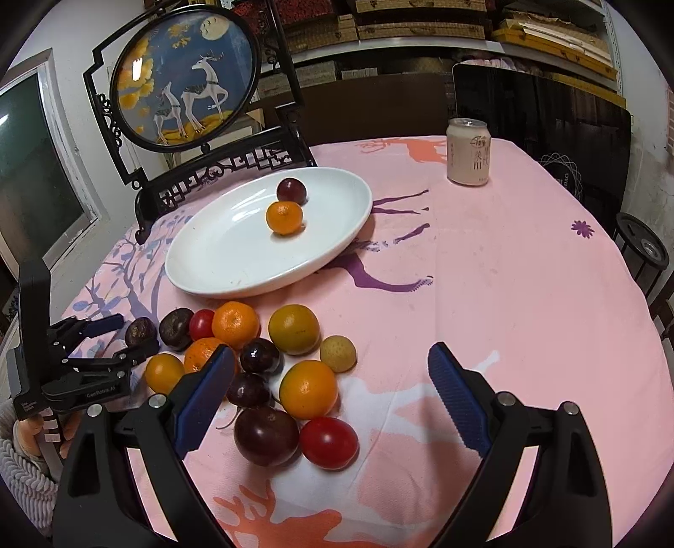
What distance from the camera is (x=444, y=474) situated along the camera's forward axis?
10.3 cm

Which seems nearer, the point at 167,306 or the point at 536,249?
the point at 536,249

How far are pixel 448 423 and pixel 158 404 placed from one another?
0.15m

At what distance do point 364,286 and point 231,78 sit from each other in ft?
1.44

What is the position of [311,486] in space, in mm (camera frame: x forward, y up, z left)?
(115, -123, 13)

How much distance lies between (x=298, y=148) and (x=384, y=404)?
446mm

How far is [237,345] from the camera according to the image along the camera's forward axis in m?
0.19

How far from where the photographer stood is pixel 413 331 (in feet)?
0.59

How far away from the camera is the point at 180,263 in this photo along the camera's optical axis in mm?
273

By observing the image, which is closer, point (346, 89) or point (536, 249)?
point (536, 249)

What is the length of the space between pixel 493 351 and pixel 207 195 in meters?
0.55

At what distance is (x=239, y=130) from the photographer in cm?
106.1

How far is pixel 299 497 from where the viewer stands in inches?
4.31

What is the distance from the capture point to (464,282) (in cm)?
19.9

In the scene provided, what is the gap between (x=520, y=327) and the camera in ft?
0.51

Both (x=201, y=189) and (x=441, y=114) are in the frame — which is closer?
(x=201, y=189)

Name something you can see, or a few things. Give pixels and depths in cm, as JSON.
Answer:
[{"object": "plate", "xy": [261, 287], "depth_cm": 19.9}, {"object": "drink can", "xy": [469, 152], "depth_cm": 28.0}, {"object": "black carved stand", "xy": [185, 80], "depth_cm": 31.3}]

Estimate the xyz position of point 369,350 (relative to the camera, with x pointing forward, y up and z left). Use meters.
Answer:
(0.177, -0.053, -0.025)
